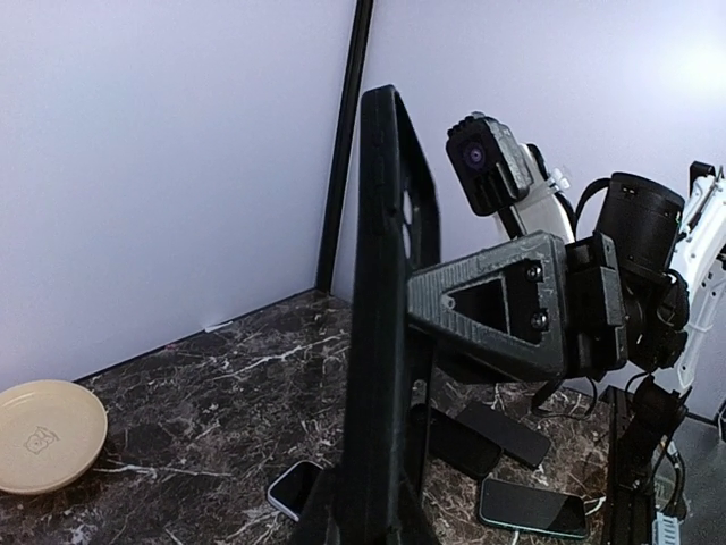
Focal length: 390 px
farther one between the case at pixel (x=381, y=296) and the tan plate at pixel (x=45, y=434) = tan plate
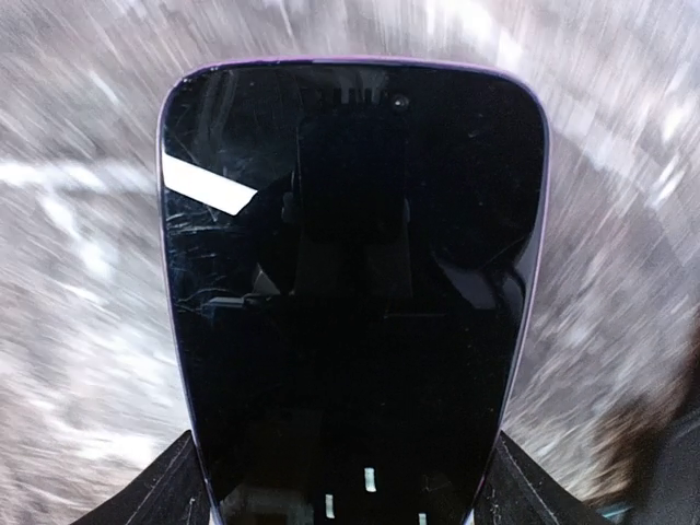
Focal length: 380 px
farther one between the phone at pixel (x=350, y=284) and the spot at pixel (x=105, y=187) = spot at pixel (x=105, y=187)
